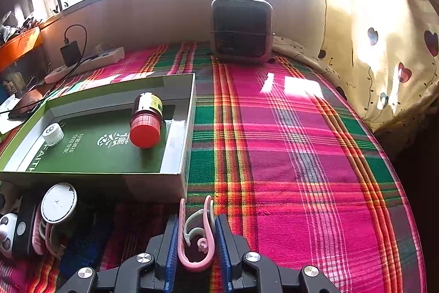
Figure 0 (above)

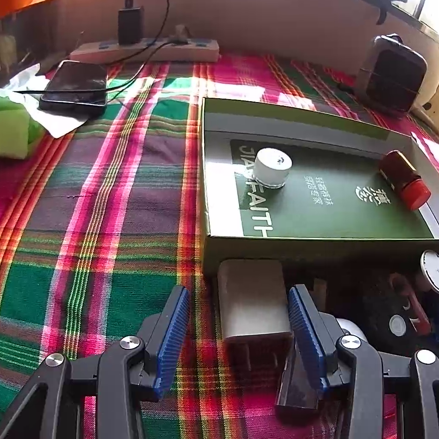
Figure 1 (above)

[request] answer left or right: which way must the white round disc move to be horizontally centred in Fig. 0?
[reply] right
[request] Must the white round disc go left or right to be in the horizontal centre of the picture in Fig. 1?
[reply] left
